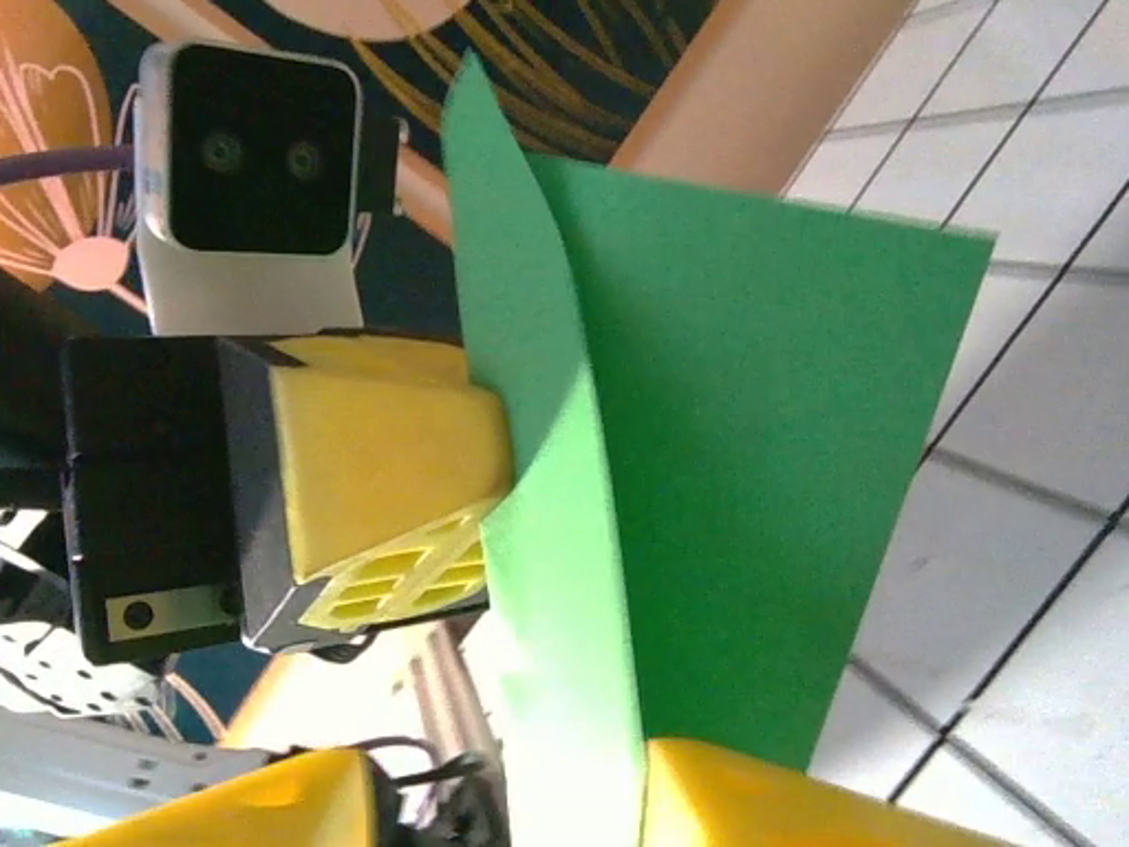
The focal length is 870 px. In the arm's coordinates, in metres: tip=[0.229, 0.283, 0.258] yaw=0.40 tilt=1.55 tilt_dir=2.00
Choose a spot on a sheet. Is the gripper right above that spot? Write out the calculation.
Sheet: at (746, 437)
Where the gripper would land: below the picture
Error right in the picture ≈ 0.040 m
Error up in the picture ≈ 0.032 m
Picture right, in the arm's axes = (cos(yaw), sin(yaw)) = (cos(0.40), sin(0.40)) = (0.921, 0.389)
Picture up, in the arm's axes = (-sin(yaw), cos(yaw)) = (-0.389, 0.921)
Move = error right × picture right + error up × picture up = 0.040 × (0.921, 0.389) + 0.032 × (-0.389, 0.921) = (0.024, 0.045) m
New position = tip + move = (0.229, 0.283) + (0.024, 0.045) = (0.253, 0.328) m
Length of the move = √(0.024² + 0.045²) = 0.051 m
Lined up (within 0.02 m)? 0.051 ≥ 0.02, so no
